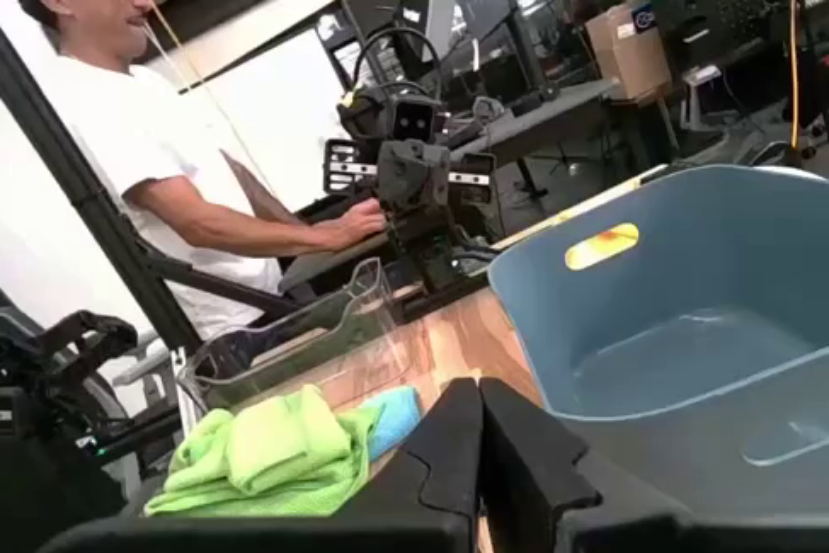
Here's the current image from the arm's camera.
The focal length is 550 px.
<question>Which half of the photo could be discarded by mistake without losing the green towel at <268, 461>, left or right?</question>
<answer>Right.</answer>
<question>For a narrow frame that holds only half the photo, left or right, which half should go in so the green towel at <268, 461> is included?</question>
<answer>Left.</answer>
